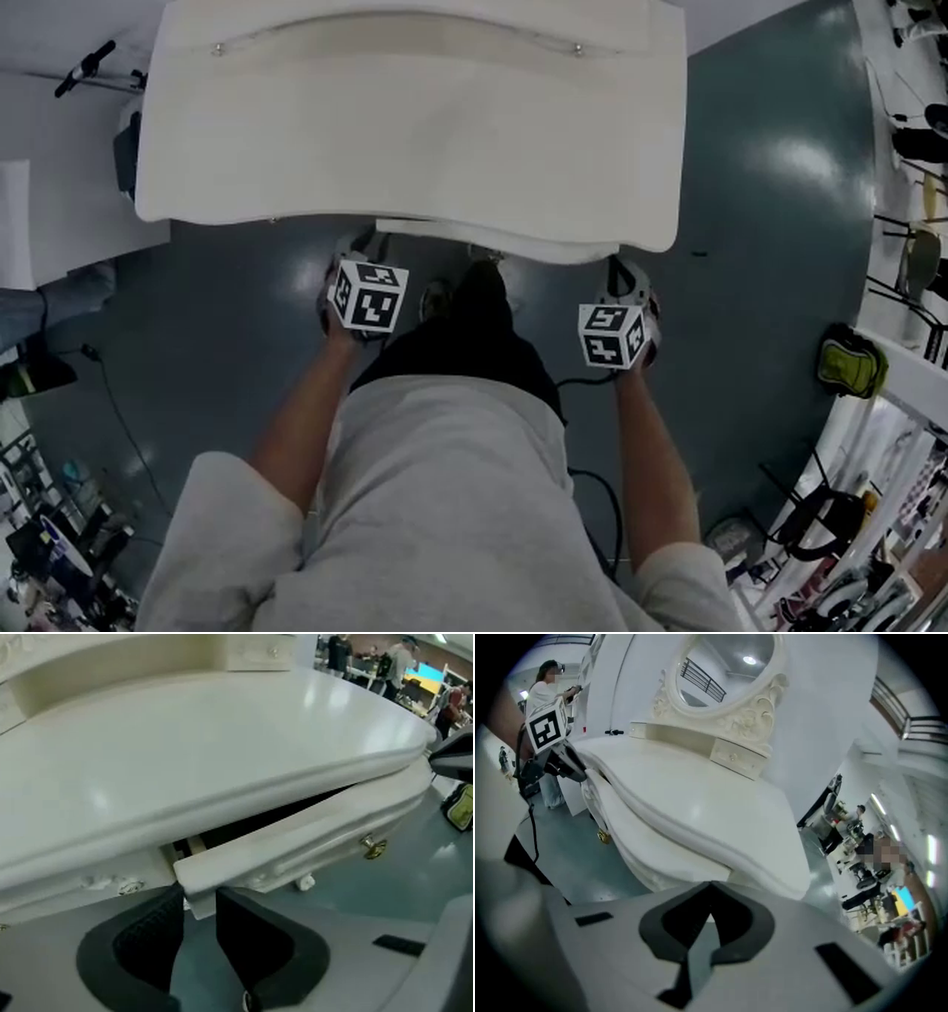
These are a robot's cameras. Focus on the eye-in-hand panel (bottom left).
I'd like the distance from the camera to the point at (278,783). 10.4 centimetres
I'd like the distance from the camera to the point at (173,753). 11.1 centimetres
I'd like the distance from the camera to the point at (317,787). 11.6 centimetres
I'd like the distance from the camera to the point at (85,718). 14.4 centimetres
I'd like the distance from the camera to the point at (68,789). 8.4 centimetres
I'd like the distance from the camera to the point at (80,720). 14.0 centimetres
